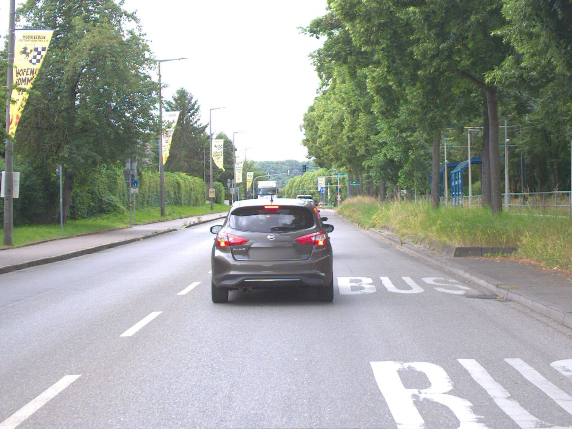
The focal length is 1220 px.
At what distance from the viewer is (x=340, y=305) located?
17.3 metres

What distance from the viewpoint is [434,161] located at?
57.3 metres

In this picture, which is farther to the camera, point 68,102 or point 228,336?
point 68,102

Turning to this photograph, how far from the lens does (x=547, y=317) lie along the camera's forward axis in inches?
609

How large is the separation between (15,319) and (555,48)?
1135cm

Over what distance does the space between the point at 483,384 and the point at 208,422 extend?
2.69 metres

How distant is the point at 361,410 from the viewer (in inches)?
349

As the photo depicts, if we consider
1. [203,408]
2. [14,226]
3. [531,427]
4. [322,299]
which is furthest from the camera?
[14,226]

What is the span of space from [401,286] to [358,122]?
54821mm

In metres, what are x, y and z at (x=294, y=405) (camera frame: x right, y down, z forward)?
(0.06, 1.40, 9.05)

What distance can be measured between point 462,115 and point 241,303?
23990 mm

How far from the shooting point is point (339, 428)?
8228 millimetres

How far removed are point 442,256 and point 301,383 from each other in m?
19.9

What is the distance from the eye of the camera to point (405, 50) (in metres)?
32.2

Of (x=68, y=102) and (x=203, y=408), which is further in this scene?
(x=68, y=102)

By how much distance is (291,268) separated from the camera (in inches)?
659

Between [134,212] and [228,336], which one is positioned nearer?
[228,336]

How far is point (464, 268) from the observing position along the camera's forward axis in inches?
994

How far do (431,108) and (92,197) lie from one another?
34568 mm

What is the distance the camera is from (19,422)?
8493 mm

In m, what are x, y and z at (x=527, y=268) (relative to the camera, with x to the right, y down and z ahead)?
(4.66, 1.03, 23.54)

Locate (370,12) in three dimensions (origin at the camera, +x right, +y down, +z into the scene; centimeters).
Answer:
(183, -435, 2653)

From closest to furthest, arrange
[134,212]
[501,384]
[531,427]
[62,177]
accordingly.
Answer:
1. [531,427]
2. [501,384]
3. [62,177]
4. [134,212]
